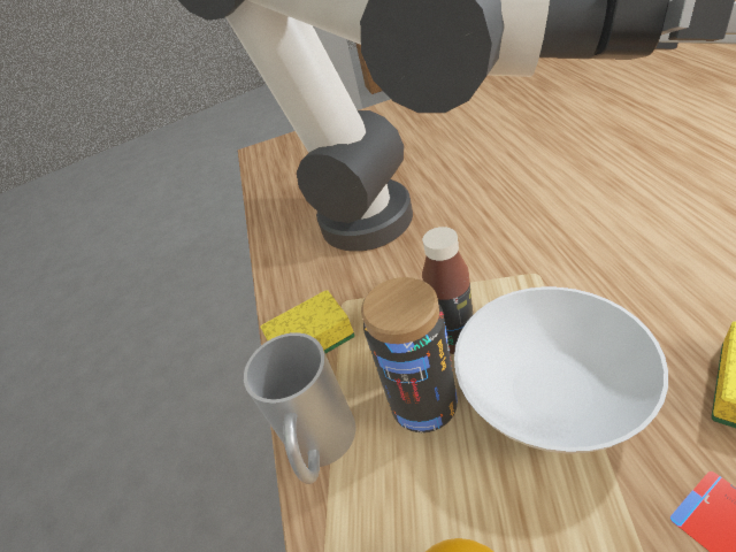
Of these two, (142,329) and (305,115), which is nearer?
(305,115)

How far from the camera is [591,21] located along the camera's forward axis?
13.48 inches

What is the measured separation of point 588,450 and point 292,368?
0.25 meters

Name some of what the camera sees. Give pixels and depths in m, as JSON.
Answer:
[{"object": "jar", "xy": [411, 352], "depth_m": 0.352}, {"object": "bottle", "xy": [447, 280], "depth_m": 0.425}, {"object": "sponge", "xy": [314, 322], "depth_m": 0.519}, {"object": "bowl", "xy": [561, 369], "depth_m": 0.449}]

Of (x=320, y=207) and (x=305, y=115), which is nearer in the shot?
(x=305, y=115)

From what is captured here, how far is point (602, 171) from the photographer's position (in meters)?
0.66

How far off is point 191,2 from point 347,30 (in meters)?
0.20

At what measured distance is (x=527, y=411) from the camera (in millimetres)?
427

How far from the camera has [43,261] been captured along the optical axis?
2.33m

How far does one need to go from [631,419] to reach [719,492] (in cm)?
7.3

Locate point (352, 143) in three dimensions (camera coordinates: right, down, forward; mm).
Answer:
(-19, -161, 579)

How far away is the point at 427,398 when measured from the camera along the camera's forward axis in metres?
0.40

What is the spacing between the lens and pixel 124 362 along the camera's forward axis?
66.57 inches

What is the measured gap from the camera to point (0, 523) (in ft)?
4.37

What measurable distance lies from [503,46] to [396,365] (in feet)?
0.82

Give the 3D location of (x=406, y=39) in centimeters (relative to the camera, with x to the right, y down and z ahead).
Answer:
(2.8, -17.3, 34.9)

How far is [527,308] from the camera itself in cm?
46.9

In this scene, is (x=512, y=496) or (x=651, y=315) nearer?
(x=512, y=496)
